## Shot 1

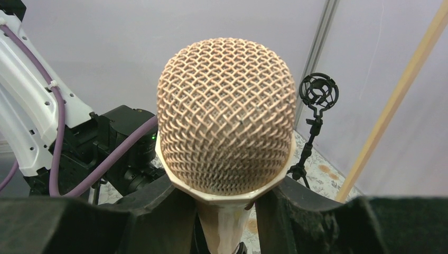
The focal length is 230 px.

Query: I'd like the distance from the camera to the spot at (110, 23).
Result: 57.5 cm
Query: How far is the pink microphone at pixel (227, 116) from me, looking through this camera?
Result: 6.1 cm
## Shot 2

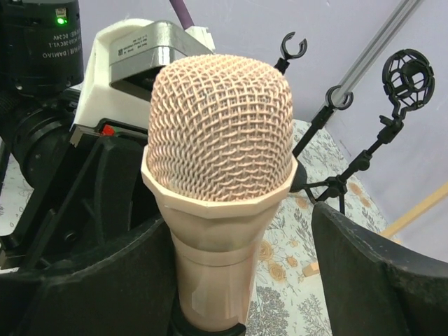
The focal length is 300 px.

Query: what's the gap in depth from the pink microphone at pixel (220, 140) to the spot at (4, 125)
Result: 13.3 cm
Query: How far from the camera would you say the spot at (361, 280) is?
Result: 7.9 cm
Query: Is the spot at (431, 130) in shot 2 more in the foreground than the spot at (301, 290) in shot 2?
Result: no
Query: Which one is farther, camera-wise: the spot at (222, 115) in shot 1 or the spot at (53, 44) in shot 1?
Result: the spot at (53, 44) in shot 1
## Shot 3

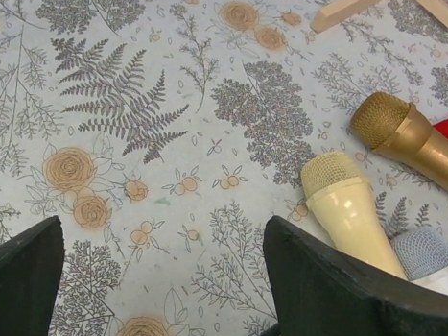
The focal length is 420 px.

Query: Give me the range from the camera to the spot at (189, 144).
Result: 35.6 cm
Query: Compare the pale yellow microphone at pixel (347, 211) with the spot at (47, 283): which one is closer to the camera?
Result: the spot at (47, 283)
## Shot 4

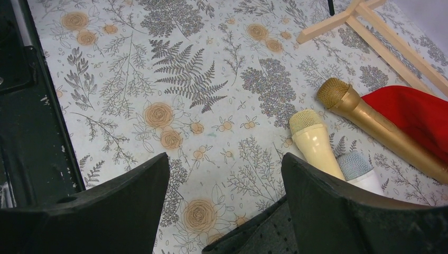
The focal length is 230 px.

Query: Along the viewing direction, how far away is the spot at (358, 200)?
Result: 7.1 cm
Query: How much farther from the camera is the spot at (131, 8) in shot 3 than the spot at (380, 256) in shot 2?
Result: 33.3 cm
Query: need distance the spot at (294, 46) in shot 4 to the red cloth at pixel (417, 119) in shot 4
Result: 22.8 cm
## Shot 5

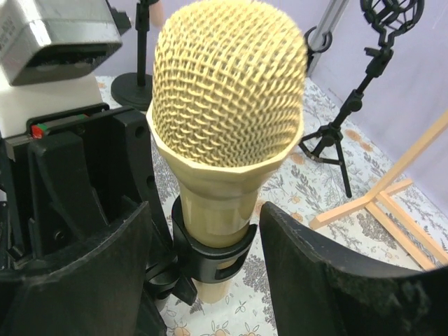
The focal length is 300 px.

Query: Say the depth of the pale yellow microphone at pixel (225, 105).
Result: 8.2 cm
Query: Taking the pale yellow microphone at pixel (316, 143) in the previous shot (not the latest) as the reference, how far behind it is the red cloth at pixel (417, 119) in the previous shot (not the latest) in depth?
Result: 5.3 cm
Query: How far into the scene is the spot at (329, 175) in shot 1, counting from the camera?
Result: 72.3 cm
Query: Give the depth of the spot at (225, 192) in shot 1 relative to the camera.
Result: 7.5 cm
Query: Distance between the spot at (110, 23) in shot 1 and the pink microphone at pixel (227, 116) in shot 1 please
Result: 65.0 cm
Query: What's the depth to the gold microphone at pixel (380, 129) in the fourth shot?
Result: 33.8 cm
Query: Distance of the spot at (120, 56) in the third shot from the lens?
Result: 38.0 cm
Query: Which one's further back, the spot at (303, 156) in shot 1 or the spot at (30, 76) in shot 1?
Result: the spot at (303, 156) in shot 1
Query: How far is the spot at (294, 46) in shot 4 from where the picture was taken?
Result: 41.6 cm
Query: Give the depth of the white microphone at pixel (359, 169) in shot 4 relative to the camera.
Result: 28.7 cm
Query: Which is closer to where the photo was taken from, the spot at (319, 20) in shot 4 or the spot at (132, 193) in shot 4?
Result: the spot at (132, 193) in shot 4
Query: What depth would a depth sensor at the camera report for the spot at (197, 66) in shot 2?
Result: 8.1 cm
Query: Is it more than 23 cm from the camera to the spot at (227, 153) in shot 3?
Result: yes
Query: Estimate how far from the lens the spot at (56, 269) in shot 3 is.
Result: 13.2 cm
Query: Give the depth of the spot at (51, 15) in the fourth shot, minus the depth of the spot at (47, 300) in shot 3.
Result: 23.6 cm
